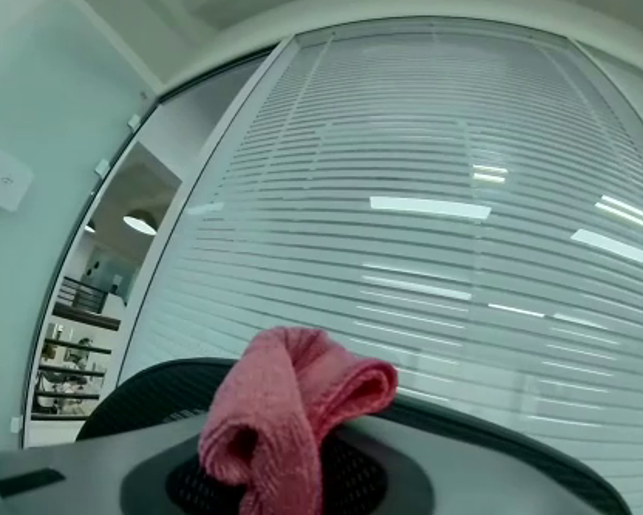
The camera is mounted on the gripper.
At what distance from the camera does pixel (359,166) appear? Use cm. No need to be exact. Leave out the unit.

41

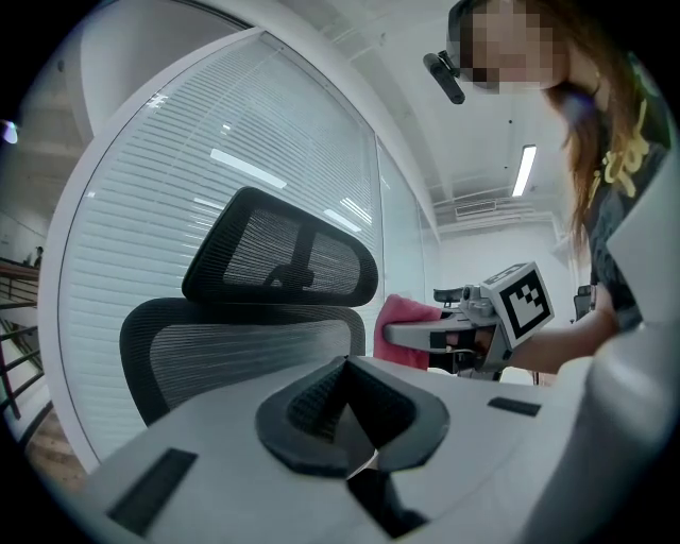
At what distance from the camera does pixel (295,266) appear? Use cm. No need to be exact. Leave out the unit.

28

